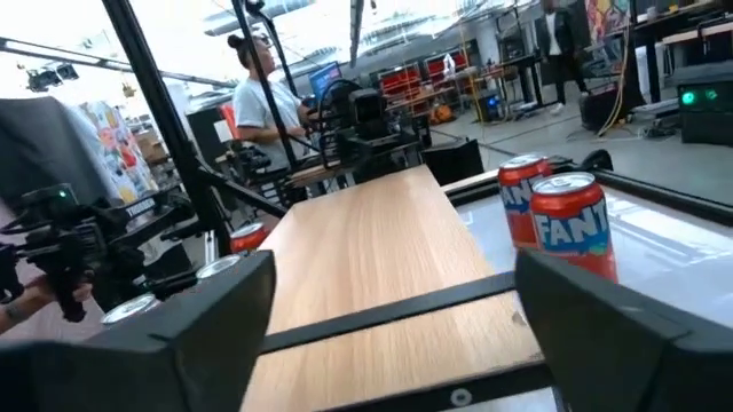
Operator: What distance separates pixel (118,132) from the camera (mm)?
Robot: About 3030 millimeters.
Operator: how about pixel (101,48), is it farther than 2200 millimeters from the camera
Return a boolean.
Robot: True
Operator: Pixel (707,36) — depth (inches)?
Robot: About 118.5 inches.
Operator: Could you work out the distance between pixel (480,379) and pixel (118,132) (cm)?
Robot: About 360.9 centimeters.
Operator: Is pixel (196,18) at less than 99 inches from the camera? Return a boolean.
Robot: False
